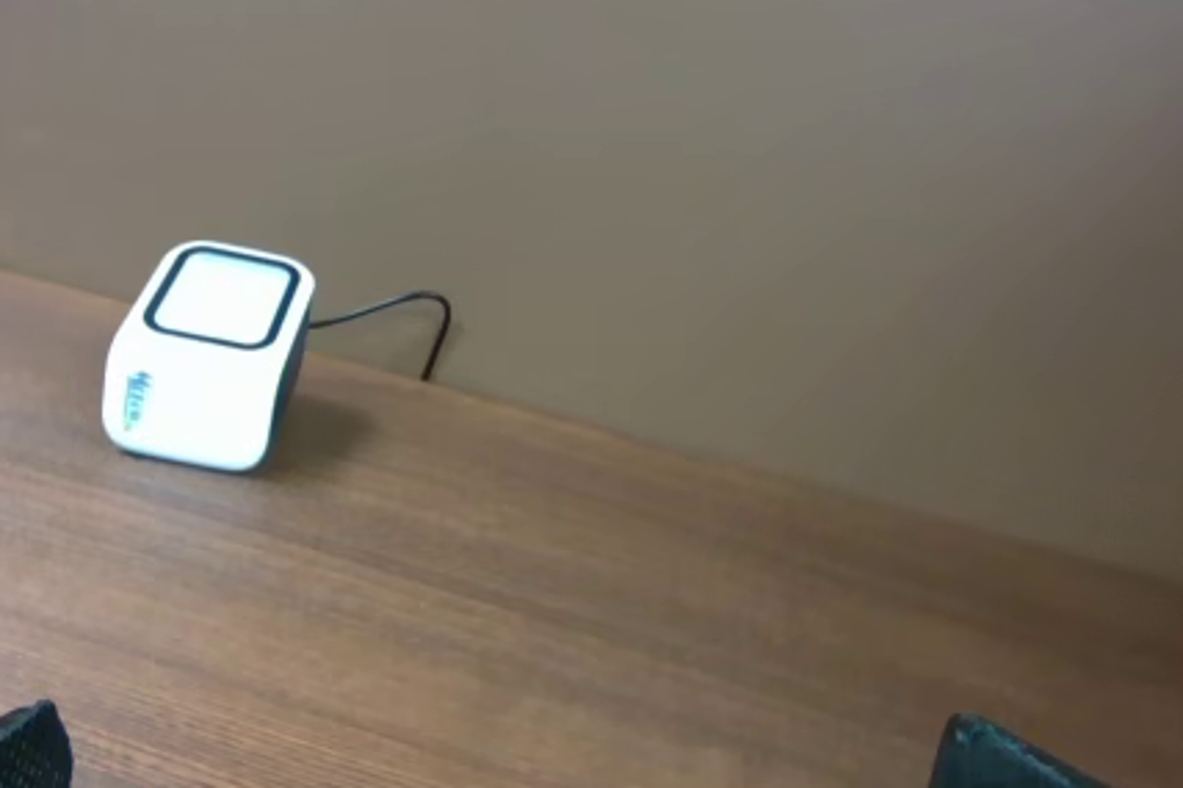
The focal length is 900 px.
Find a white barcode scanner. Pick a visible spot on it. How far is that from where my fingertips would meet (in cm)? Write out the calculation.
Where the fingertips would meet: at (498, 755), depth ≈ 9.5 cm
White barcode scanner: at (211, 335), depth ≈ 47.3 cm
Forward = object depth − fingertip depth = 47.3 − 9.5 = 37.8 cm
Right of the fingertips ≈ -15.2 cm
Down from the fingertips ≈ -8.3 cm
Straight-line distance = √(forward² + right² + down²) = √(37.8² + (-15.2)² + (-8.3)²) = 41.6 cm
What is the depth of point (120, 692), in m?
0.329
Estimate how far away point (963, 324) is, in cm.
55.5
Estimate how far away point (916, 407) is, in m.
0.582
